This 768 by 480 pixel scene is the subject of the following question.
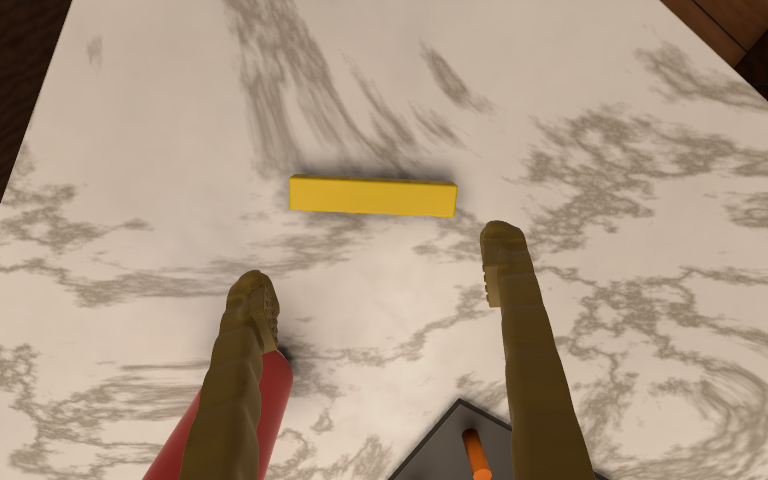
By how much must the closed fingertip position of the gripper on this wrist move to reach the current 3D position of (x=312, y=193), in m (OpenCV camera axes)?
(-0.047, -0.047, 0.085)

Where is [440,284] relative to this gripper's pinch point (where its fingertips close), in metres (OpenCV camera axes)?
(0.050, 0.023, 0.130)

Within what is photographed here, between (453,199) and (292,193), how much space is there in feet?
0.38

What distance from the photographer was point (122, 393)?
329mm

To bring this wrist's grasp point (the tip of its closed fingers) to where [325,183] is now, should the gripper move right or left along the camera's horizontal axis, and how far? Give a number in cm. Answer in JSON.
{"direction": "left", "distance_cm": 3.8}

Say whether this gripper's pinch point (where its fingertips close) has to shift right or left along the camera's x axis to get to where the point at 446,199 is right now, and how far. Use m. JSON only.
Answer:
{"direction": "right", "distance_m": 0.048}

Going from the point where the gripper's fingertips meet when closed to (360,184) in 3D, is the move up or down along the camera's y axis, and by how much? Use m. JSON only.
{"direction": "up", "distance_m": 0.053}

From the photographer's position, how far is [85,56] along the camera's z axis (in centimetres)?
24.4

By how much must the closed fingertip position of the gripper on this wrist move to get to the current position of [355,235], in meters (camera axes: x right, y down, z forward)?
(-0.019, -0.017, 0.115)

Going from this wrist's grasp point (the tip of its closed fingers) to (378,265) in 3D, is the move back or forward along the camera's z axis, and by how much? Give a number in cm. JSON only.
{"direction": "forward", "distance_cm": 12.3}

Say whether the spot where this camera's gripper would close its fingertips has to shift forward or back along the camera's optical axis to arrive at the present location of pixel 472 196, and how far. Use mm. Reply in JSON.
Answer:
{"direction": "forward", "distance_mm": 107}

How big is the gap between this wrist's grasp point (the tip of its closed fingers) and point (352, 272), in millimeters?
127

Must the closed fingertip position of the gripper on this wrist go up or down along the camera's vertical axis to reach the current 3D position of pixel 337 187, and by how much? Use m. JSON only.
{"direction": "up", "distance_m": 0.051}

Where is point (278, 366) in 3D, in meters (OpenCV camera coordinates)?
(-0.085, 0.102, 0.293)

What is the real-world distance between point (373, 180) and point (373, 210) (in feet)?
0.07

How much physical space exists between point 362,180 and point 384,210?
0.03 meters

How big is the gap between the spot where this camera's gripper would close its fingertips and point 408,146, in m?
0.13

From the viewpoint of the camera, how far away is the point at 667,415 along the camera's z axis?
35.3cm

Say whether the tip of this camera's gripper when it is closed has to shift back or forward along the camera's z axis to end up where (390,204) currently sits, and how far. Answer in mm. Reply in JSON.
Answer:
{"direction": "forward", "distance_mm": 89}

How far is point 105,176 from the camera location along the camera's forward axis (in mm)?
268
